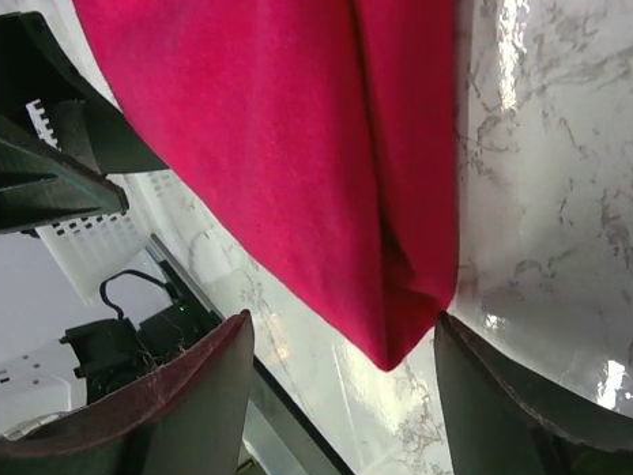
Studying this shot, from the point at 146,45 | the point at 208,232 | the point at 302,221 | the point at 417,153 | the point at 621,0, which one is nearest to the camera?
the point at 621,0

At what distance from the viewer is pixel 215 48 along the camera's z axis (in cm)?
15.8

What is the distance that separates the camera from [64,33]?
19.32 inches

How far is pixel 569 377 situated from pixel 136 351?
0.55 metres

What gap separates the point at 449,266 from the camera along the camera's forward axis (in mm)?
136

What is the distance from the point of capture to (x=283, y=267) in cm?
16.3

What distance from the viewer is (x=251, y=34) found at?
0.450 ft

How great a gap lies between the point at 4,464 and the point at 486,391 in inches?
2.90

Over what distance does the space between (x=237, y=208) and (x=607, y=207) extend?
123 millimetres

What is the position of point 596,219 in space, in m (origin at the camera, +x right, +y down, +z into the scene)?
(0.052, -0.003, 0.096)

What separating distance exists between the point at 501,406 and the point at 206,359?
0.06m

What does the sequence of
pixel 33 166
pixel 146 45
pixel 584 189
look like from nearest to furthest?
pixel 584 189
pixel 146 45
pixel 33 166

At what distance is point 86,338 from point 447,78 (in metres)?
0.57

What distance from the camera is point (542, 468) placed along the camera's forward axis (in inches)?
2.57

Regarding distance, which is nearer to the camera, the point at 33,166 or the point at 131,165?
the point at 33,166

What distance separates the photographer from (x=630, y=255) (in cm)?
9.3

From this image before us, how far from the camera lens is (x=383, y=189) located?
0.12 metres

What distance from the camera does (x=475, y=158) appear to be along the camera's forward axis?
0.12 meters

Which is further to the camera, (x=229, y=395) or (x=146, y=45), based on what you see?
(x=146, y=45)

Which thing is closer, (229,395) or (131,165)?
(229,395)

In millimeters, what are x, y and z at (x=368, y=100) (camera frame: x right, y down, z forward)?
(11, -29, 113)

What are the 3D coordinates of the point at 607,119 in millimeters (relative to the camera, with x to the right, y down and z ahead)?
(48, -20, 85)
